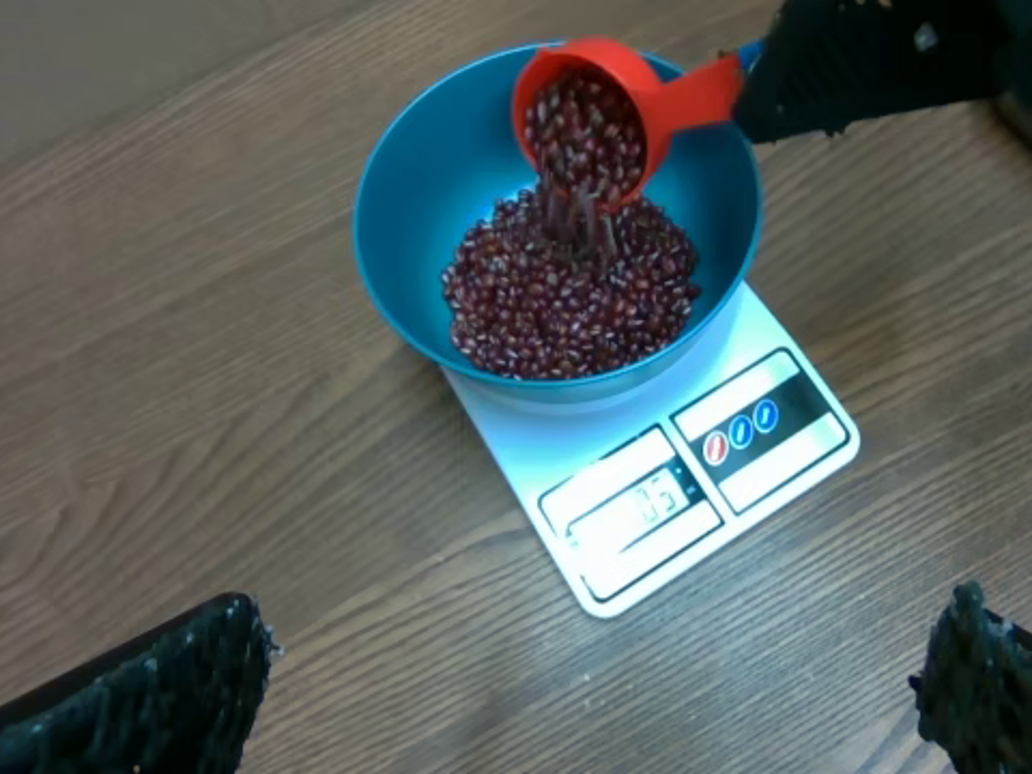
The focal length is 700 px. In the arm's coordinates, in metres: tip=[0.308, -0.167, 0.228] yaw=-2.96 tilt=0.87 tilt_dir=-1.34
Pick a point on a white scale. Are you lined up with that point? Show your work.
White scale: at (701, 465)
Spot straight below the gripper: (634, 677)
Gap right in the image ≈ 0.032 m
Gap up in the image ≈ 0.092 m
Image right, in the arm's axes = (cos(yaw), sin(yaw)) = (cos(-2.96), sin(-2.96)) = (-0.984, -0.181)
Image up, in the arm's axes = (-sin(yaw), cos(yaw)) = (0.181, -0.984)
Move = gap right × image right + gap up × image up = 0.032 × (-0.984, -0.181) + 0.092 × (0.181, -0.984) = (-0.015, -0.096) m
Target = tip + move = (0.308, -0.167) + (-0.015, -0.096) = (0.293, -0.263) m
Distance to move = √((-0.015)² + (-0.096)²) = 0.097 m
Lined up (within 0.02 m)? 0.097 ≥ 0.02, so no
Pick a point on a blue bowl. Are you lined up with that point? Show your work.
Blue bowl: at (400, 216)
Spot straight below the gripper: (634, 677)
Gap right in the image ≈ -0.102 m
Gap up in the image ≈ 0.192 m
Image right, in the arm's axes = (cos(yaw), sin(yaw)) = (cos(-2.96), sin(-2.96)) = (-0.984, -0.181)
Image up, in the arm's axes = (-sin(yaw), cos(yaw)) = (0.181, -0.984)
Move = gap right × image right + gap up × image up = -0.102 × (-0.984, -0.181) + 0.192 × (0.181, -0.984) = (0.135, -0.170) m
Target = tip + move = (0.308, -0.167) + (0.135, -0.170) = (0.443, -0.337) m
Distance to move = √(0.135² + (-0.170)²) = 0.217 m
Lined up (within 0.02 m)? 0.217 ≥ 0.02, so no
